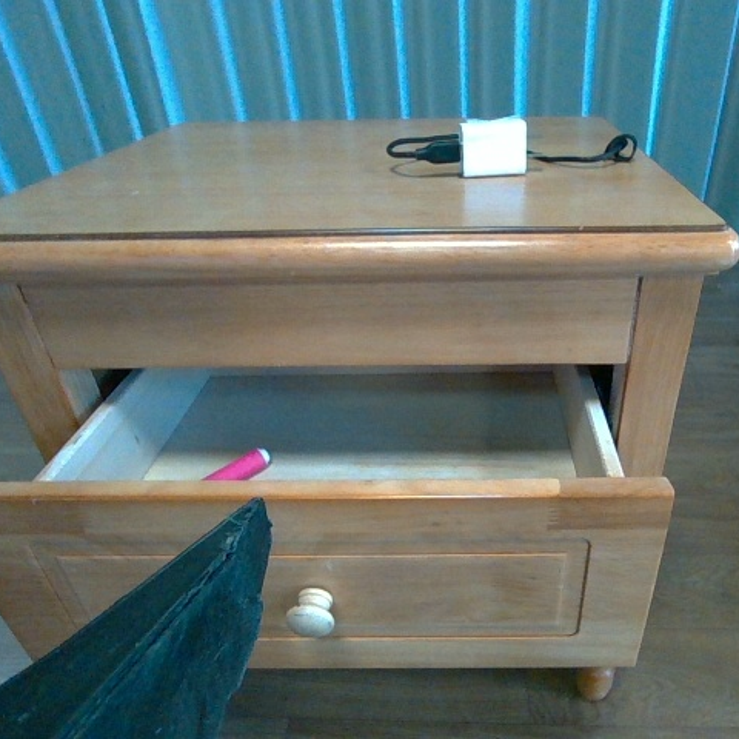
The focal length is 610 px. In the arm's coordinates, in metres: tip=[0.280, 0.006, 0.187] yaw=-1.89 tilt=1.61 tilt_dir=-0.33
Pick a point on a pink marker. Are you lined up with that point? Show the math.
Pink marker: at (237, 464)
Spot straight below the gripper: (507, 670)
Offset right in the picture: about -0.188 m
Offset up in the picture: about 0.311 m
Picture right, in the arm's axes = (cos(yaw), sin(yaw)) = (cos(-1.89), sin(-1.89)) = (-0.314, -0.949)
Picture up, in the arm's axes = (-sin(yaw), cos(yaw)) = (0.949, -0.314)
Move = offset right * picture right + offset up * picture up = -0.188 * (-0.314, -0.949) + 0.311 * (0.949, -0.314) = (0.354, 0.081) m
Target = tip + move = (0.280, 0.006) + (0.354, 0.081) = (0.634, 0.087) m
Distance to move = sqrt(0.354^2 + 0.081^2) = 0.363 m
Lined up (within 0.02 m)? 0.363 >= 0.02, so no
